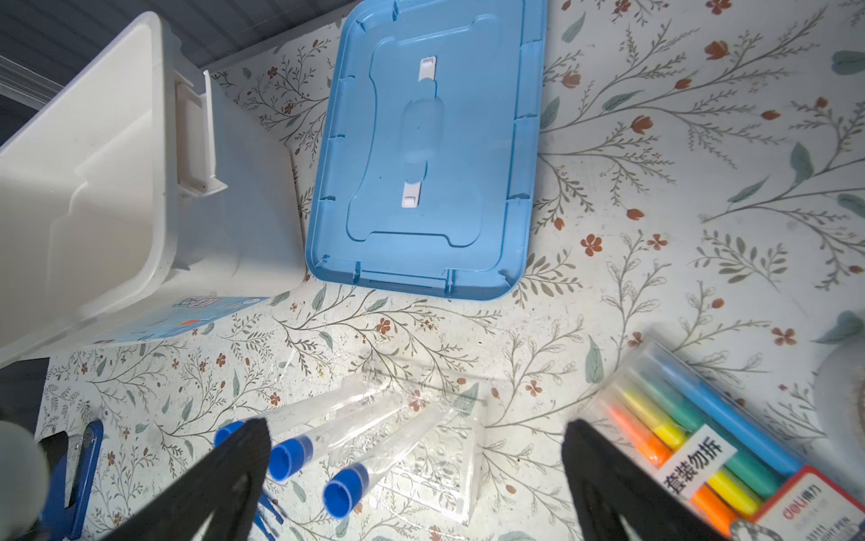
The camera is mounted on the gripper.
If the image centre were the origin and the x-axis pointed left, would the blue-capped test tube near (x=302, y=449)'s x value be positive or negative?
positive

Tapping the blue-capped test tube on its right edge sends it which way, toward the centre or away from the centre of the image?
away from the centre

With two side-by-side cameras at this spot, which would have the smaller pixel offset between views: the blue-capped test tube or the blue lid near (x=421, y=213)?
the blue lid

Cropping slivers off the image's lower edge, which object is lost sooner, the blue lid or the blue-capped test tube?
the blue-capped test tube

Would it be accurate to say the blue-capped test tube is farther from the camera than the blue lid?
no

